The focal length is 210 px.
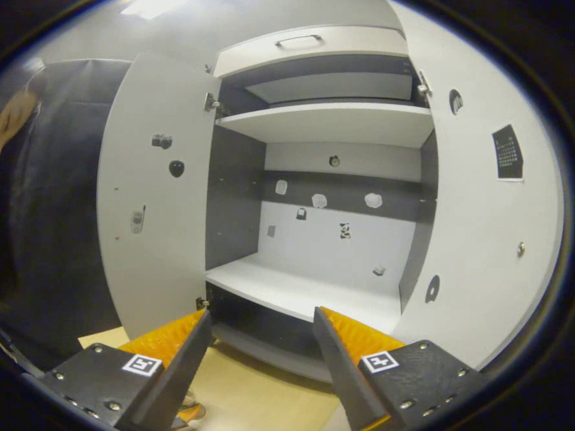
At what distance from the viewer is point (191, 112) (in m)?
0.36

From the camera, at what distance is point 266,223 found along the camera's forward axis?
65.5cm

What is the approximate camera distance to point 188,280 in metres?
0.41

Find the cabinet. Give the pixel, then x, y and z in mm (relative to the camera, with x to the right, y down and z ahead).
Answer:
(324,157), at (107, -184, 555)

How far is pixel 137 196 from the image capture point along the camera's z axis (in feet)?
0.96

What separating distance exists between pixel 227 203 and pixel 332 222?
288mm

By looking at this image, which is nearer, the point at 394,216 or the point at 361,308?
the point at 361,308

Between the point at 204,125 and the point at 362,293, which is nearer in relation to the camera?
the point at 204,125

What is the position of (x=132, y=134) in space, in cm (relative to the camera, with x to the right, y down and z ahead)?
(-26.2, -16.8, 26.0)

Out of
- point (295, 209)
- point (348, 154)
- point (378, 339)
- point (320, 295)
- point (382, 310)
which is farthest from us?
point (295, 209)

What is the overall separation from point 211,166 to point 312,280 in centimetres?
41.7

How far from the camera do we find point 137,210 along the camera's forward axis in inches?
11.61

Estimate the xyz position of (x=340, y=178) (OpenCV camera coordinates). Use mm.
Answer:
(145, -113, 541)

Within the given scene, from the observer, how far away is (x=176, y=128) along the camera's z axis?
0.34 m

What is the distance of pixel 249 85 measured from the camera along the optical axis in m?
0.48

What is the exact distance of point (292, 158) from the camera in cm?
59.8

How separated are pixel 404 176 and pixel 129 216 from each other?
24.04 inches

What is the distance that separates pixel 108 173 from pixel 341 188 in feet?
1.73
